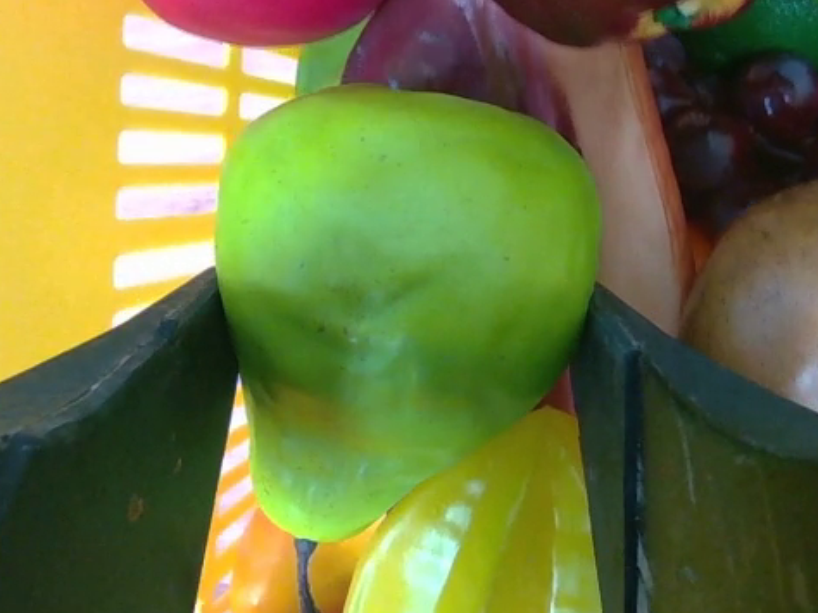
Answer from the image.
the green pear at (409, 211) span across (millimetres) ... 61
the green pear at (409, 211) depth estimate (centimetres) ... 11
